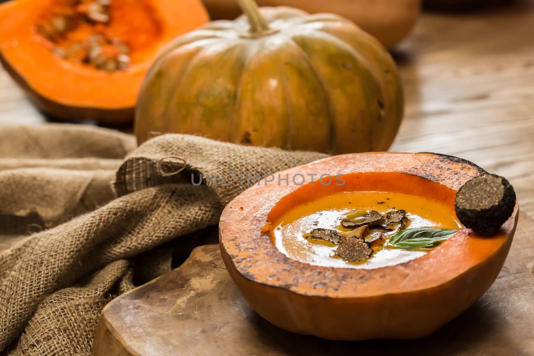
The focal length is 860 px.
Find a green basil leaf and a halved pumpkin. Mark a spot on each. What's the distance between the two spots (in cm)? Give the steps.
Green basil leaf: at (420, 237), depth ≈ 60.0 cm
Halved pumpkin: at (352, 287), depth ≈ 55.5 cm
Offset in the image plane ≈ 6.0 cm
Depth offset = 60.0 - 55.5 = 4.5 cm
Straight-line distance = sqrt(offset in the image plane^2 + depth offset^2) = sqrt(6.0^2 + 4.5^2) = 7.5 cm
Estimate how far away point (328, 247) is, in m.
0.614
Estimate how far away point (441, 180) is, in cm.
65.0
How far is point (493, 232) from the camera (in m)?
0.583
